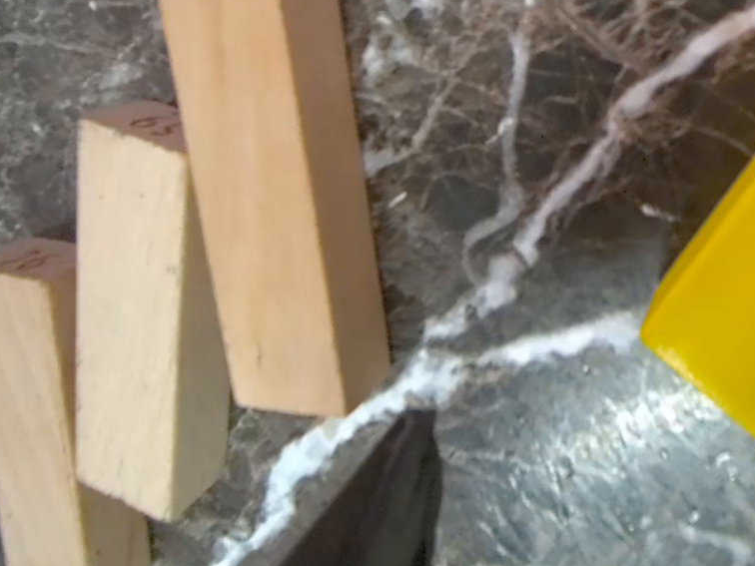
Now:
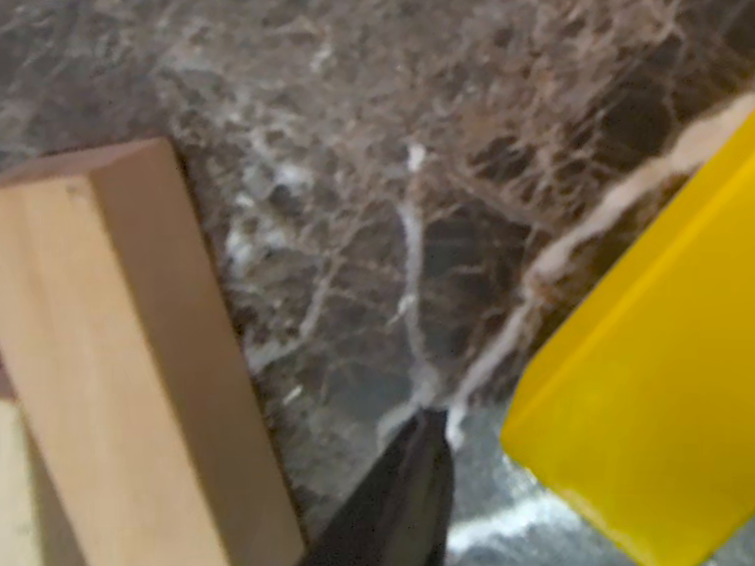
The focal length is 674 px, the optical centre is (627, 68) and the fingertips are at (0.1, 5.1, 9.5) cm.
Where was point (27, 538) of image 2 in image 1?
[173, 278]
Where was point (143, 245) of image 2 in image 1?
[305, 32]
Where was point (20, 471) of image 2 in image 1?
[178, 218]
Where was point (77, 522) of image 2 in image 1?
[215, 269]
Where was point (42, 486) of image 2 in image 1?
[193, 234]
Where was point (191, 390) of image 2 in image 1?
[323, 167]
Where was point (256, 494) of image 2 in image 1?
[356, 282]
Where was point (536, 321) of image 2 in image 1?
[615, 153]
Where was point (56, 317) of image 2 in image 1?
[229, 83]
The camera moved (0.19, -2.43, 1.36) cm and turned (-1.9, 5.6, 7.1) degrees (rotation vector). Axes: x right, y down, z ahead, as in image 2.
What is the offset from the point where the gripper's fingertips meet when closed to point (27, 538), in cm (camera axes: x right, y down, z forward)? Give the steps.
Same point in image 1: (173, 278)
Lens distortion: small
Corrected for the turn = (173, 278) rotated by (1.9, -5.6, -7.1) degrees = (107, 330)
Parallax in y = 330 − 538 = -208 px
Pixels from centre = 330 − 68 = 262 px
Depth = (focal length × move down − pixels from centre × move ahead) / parallax = (674 × (-2.43) − 262 × 1.36) / (-208) = (-1637.82 − 356.32) / (-208) = -1994.14 / (-208) = 9.6 cm
Right of the camera ≈ -8.6 cm
Down from the camera ≈ 6.3 cm
From the fingertips = (right, down, depth) − fingertips = (-8.6, 6.3, 9.6) − (0.1, 5.1, 9.5) = (-8.7, 1.2, 0.1) cm
Would closing now pinch that exact spot? no
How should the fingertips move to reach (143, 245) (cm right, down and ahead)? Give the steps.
Same point in image 1: (305, 32)
Lens distortion: small
Corrected for the turn = (305, 32) rotated by (1.9, -5.6, -7.1) degrees = (216, 54)
Parallax in y = 54 − 245 = -191 px
Pixels from centre = 54 − 68 = -14 px
Depth = (focal length × move down − pixels from centre × move ahead) / parallax = (674 × (-2.43) − (-14) × 1.36) / (-191) = (-1637.82 − (-19.04)) / (-191) = -1618.78 / (-191) = 8.5 cm
Right of the camera = (x − centre x) × depth / focal length = (143 − 627) × 8.5 / 674 = -6.1 cm
Down from the camera = (y − centre y) × depth / focal length = (245 − 68) × 8.5 / 674 = 2.2 cm
From the fingertips = (right, down, depth) − fingertips = (-6.1, 2.2, 8.5) − (0.1, 5.1, 9.5) = (-6.2, -2.9, -1.0) cm
Would closing now pinch that exact spot? no
